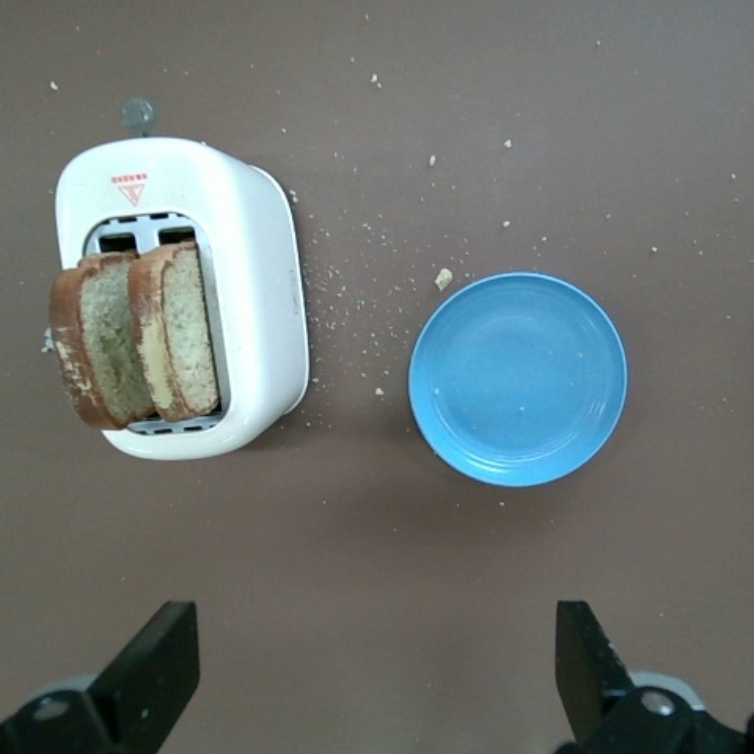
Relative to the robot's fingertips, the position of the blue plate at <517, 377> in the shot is higher.
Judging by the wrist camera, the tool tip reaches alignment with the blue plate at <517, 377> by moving up.
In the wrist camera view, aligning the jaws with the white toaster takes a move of 16.4 cm left and 16.7 cm up.
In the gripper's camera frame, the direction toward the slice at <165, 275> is up.
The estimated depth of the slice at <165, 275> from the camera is 34.8 cm.
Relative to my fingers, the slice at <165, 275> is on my left.
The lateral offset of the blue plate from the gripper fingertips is 10.4 cm right.
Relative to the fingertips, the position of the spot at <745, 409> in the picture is higher.
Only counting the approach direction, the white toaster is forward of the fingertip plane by 24.8 cm.
